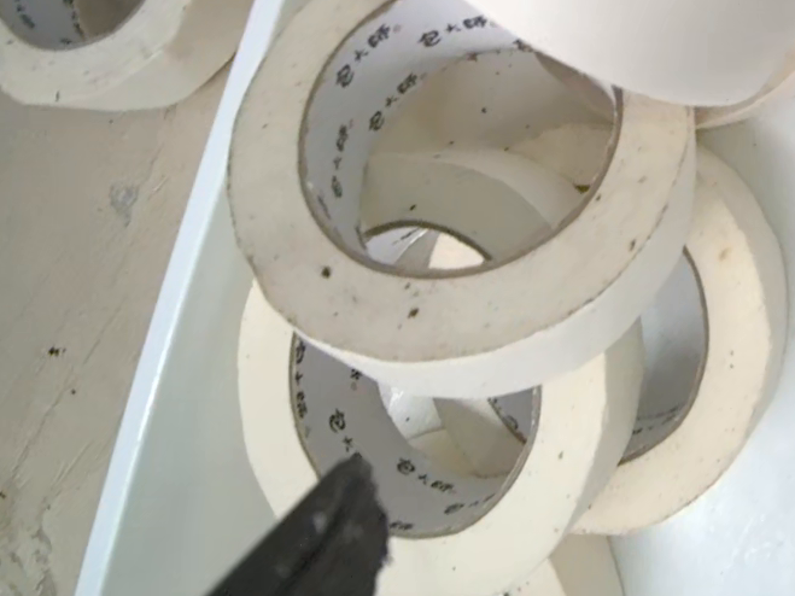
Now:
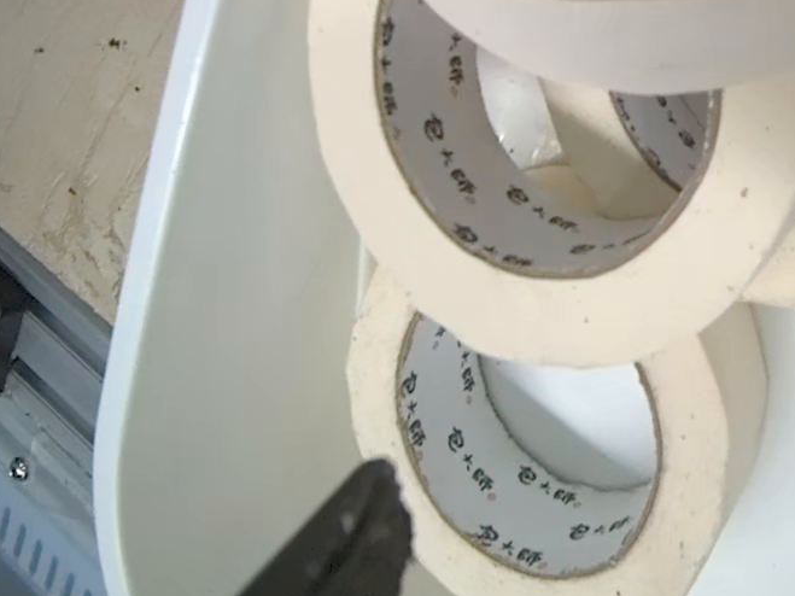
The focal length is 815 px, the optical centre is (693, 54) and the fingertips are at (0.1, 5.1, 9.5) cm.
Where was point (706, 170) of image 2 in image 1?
[535, 439]
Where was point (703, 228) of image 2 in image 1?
[534, 485]
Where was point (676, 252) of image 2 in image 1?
[516, 506]
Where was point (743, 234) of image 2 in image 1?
[562, 487]
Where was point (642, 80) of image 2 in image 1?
[476, 392]
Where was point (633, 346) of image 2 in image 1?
[490, 583]
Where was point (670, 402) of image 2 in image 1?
out of view
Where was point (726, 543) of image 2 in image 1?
out of view
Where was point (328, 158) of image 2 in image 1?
[252, 458]
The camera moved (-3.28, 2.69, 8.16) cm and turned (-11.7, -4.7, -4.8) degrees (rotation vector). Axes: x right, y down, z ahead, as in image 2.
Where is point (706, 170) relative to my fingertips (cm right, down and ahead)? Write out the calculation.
Match in image 1: (535, 439)
Lens distortion: small
Without the rotation = (535, 439) rotated by (11.7, 4.7, 4.8) degrees = (590, 237)
Disparity in x = 590 - 706 = -116 px
Pixels from centre = 590 - 693 = -103 px
Depth = (focal length * move right - pixels from centre * move ahead) / disparity = (815 * (-3.28) - (-103) * 8.16) / (-116) = (-2673.2 - (-840.48)) / (-116) = -1832.72 / (-116) = 15.8 cm
Right of the camera ≈ 0.3 cm
Down from the camera ≈ 2.1 cm
Offset = (right, down, depth) - fingertips = (0.3, 2.1, 15.8) - (0.1, 5.1, 9.5) = (0.2, -3.0, 6.3) cm
Between the fingers? no
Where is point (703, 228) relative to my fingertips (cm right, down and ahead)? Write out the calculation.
Match in image 1: (534, 485)
Lens distortion: small
Without the rotation = (534, 485) rotated by (11.7, 4.7, 4.8) degrees = (587, 276)
Disparity in x = 587 - 703 = -116 px
Pixels from centre = 587 - 693 = -106 px
Depth = (focal length * move right - pixels from centre * move ahead) / disparity = (815 * (-3.28) - (-106) * 8.16) / (-116) = (-2673.2 - (-864.96)) / (-116) = -1808.24 / (-116) = 15.6 cm
Right of the camera ≈ 0.2 cm
Down from the camera ≈ 3.1 cm
Offset = (right, down, depth) - fingertips = (0.2, 3.1, 15.6) - (0.1, 5.1, 9.5) = (0.1, -2.0, 6.1) cm
Between the fingers? no
